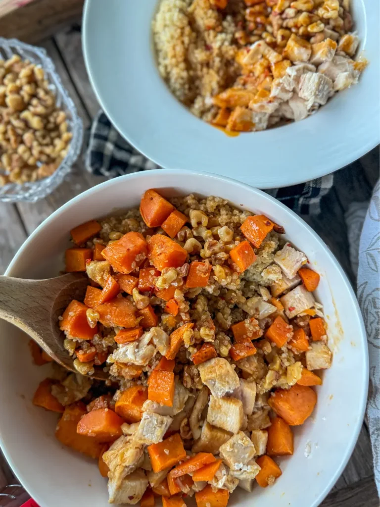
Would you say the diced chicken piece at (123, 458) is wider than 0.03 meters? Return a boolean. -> False
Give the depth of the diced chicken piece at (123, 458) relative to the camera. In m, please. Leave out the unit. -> 0.26
